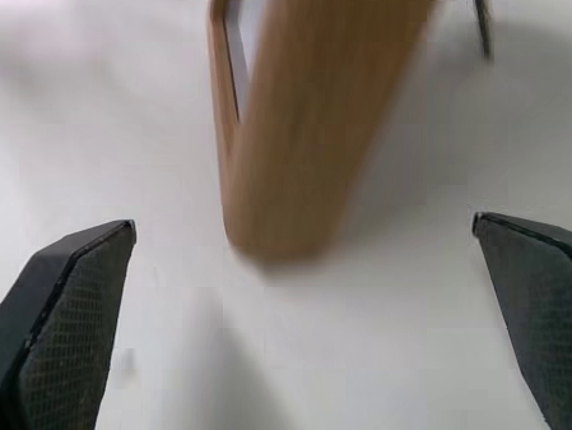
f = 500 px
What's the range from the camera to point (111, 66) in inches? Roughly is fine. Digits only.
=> 9
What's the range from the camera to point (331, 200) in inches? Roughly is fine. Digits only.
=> 5
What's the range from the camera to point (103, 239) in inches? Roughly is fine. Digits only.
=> 3
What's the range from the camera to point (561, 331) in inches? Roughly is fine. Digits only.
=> 3
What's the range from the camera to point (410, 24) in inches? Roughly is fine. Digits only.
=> 4
